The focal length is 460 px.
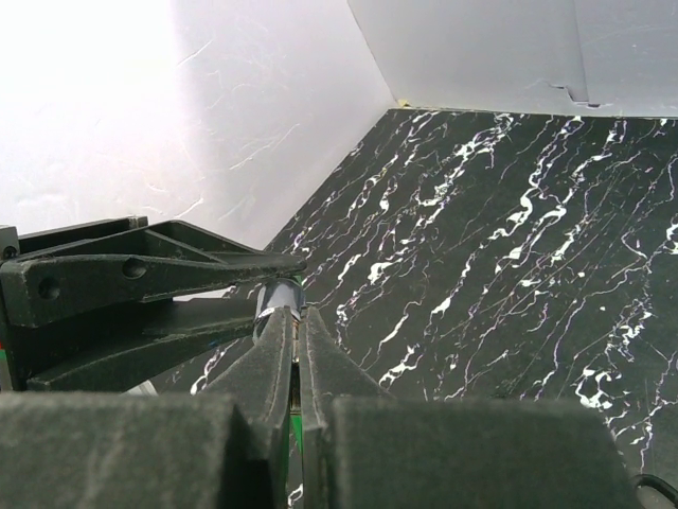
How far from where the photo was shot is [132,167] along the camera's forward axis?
701mm

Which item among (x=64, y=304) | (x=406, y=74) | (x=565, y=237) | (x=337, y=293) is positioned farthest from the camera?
(x=406, y=74)

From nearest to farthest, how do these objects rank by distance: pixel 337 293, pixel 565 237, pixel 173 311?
pixel 173 311 < pixel 565 237 < pixel 337 293

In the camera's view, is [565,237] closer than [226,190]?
Yes

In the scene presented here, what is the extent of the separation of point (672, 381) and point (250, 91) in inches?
27.41

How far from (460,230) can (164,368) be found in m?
0.524

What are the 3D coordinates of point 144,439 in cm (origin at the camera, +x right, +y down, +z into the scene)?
(-1.3, 1.3, 3.1)

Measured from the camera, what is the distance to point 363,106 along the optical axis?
37.21 inches

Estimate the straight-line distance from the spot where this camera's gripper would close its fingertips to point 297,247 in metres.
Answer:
0.659

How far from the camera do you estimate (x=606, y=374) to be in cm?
44.7

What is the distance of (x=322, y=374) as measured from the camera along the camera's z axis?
0.293 ft

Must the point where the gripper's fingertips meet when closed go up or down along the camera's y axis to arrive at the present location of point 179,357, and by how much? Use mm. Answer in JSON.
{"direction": "down", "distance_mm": 26}

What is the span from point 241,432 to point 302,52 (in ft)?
2.872

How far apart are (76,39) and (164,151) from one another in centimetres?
19.3

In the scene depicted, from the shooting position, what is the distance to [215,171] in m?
0.787

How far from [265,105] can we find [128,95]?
235mm

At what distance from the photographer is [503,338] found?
517 millimetres

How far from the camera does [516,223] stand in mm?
613

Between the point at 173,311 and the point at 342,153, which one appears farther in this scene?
the point at 342,153

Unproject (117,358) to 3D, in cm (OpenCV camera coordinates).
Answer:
(-8.9, 4.2, 17.7)

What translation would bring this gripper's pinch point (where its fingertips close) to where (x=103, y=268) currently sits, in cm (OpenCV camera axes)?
(-7.0, -1.4, 2.0)

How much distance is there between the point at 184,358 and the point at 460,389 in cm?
37.7

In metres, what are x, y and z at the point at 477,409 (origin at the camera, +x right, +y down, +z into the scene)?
(0.010, 0.011, 0.034)

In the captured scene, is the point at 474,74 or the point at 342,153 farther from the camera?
the point at 342,153

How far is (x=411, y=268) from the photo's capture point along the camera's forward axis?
0.647m

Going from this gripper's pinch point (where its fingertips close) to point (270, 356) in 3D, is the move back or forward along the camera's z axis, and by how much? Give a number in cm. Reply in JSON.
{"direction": "back", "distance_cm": 4.9}

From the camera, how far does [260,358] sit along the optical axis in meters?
0.098
